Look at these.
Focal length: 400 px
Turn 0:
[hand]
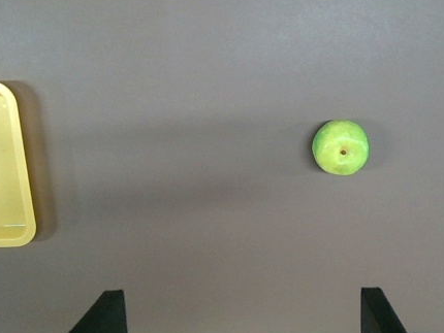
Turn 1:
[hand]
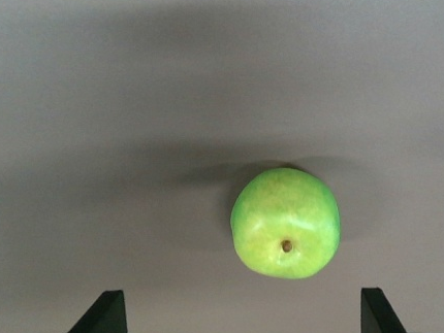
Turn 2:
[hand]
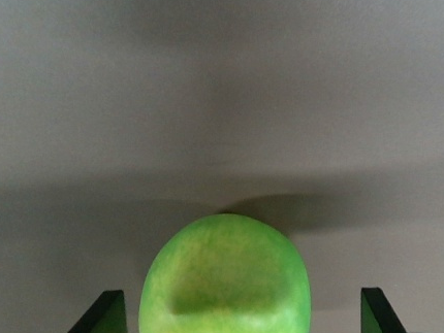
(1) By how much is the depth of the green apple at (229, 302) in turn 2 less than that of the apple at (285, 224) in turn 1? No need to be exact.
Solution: 11 centimetres
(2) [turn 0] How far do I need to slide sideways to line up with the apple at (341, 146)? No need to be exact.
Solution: 12 centimetres right
